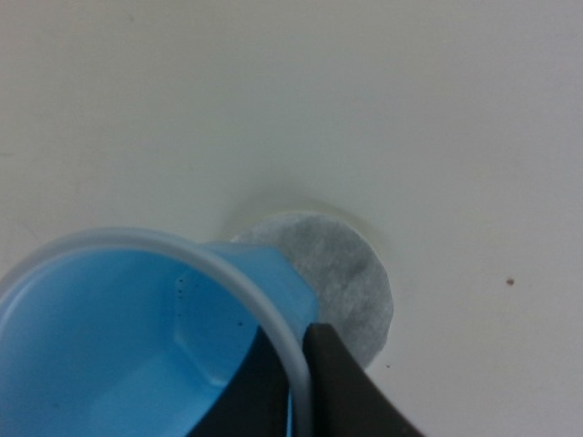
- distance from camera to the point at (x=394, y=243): 0.264 m
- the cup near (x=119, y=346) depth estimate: 0.162 m
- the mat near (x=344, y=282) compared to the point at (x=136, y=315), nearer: the point at (x=136, y=315)
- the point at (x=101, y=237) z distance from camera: 0.267 m
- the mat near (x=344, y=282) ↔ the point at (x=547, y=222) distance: 0.095 m
